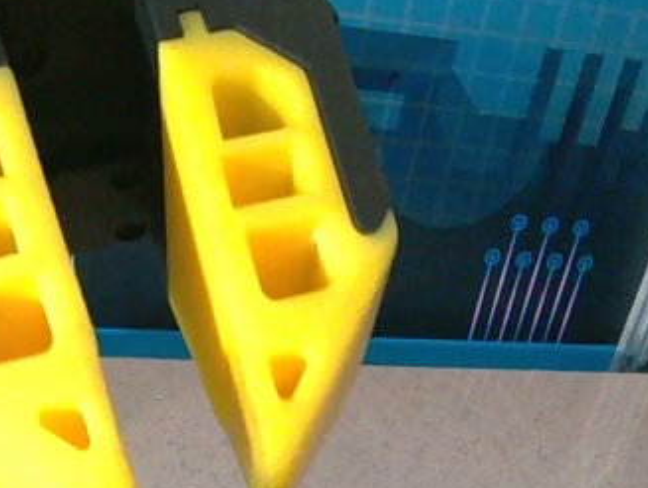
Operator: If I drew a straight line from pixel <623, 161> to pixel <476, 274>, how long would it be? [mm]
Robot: 184
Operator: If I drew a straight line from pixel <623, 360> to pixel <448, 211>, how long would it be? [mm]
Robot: 294
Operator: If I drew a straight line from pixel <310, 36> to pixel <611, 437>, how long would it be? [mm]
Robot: 676
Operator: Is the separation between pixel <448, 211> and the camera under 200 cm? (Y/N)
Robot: Y
